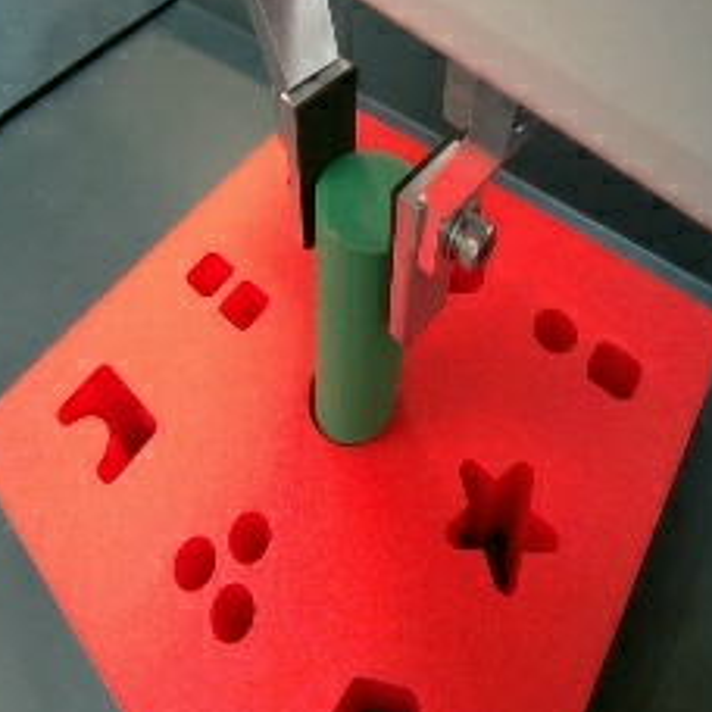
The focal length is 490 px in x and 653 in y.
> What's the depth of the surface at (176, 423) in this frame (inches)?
Depth: 7.7 in.
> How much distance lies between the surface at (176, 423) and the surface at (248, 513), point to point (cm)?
Close to 4.4 cm.
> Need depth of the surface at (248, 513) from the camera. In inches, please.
Somewhere near 7.0 in.
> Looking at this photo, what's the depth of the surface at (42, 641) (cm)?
Estimated at 20.8 cm.
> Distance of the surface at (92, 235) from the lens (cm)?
32.5 cm from the camera.
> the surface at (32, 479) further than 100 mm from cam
yes
